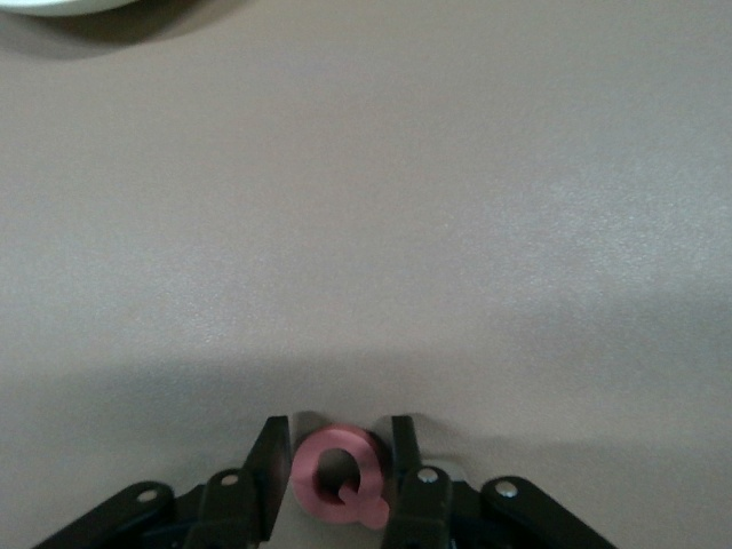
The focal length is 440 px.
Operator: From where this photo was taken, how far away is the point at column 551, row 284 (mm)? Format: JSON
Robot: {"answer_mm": 158}
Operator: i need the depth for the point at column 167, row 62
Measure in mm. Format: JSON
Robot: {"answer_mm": 188}
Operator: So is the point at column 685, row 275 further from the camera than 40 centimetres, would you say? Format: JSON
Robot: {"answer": false}
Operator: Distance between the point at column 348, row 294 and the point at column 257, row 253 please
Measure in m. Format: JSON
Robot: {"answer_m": 0.040}
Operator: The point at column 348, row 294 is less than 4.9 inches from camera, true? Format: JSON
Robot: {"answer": false}
